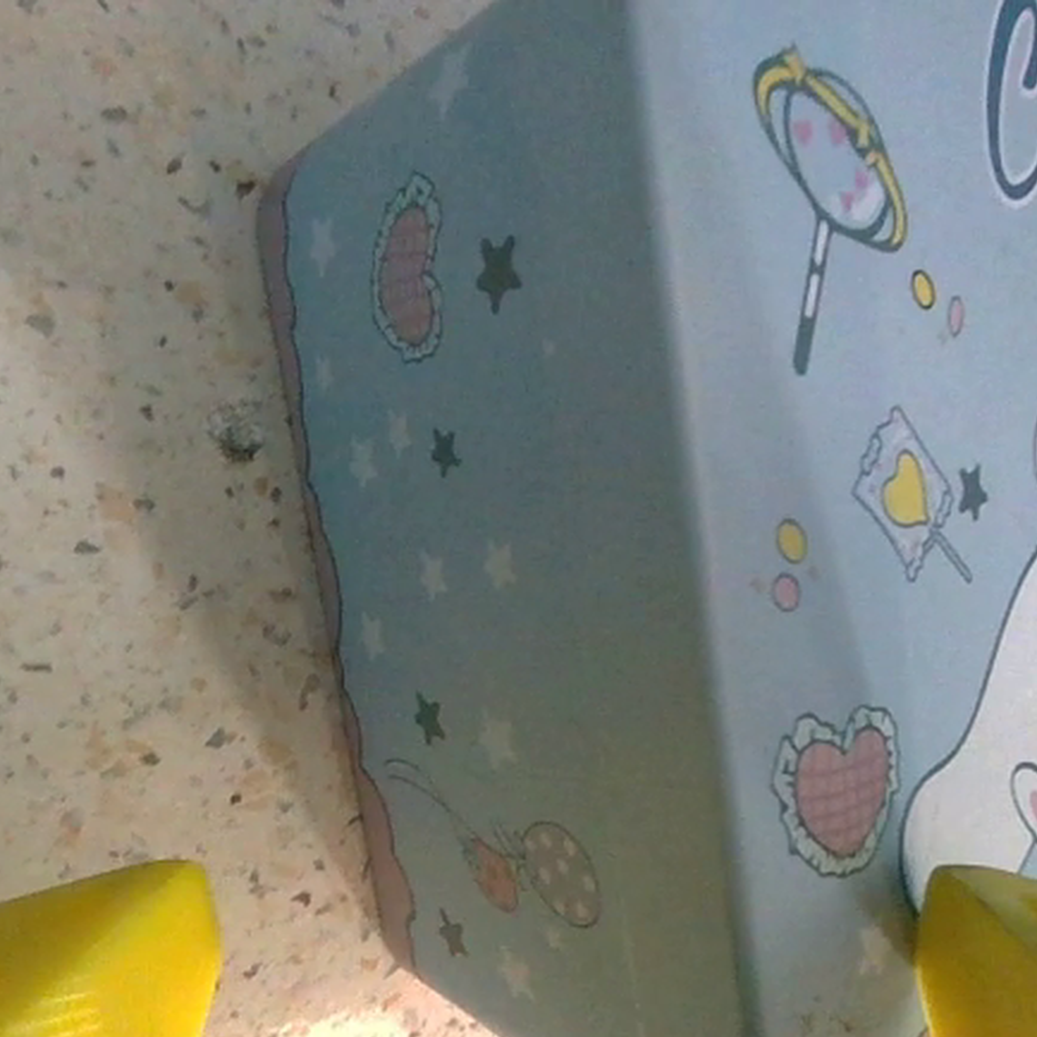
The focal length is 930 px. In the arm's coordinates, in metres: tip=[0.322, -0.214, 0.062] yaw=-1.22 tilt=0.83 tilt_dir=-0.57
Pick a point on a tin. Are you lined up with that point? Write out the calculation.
Tin: pixel (741, 479)
Where the gripper would land if lowered straight down: (562, 913)
Offset right in the picture ~ 0.001 m
Offset up in the picture ~ 0.042 m
Picture right, in the arm's axes = (cos(yaw), sin(yaw)) = (cos(-1.22), sin(-1.22)) = (0.344, -0.939)
Picture up, in the arm's axes = (-sin(yaw), cos(yaw)) = (0.939, 0.344)
Move = offset right * picture right + offset up * picture up = 0.001 * (0.344, -0.939) + 0.042 * (0.939, 0.344) = (0.040, 0.014) m
Goal = tip + move = (0.322, -0.214) + (0.040, 0.014) = (0.362, -0.200) m
Distance to move = sqrt(0.040**2 + 0.014**2) = 0.042 m
Lined up (within 0.02 m)? 0.042 >= 0.02, so no
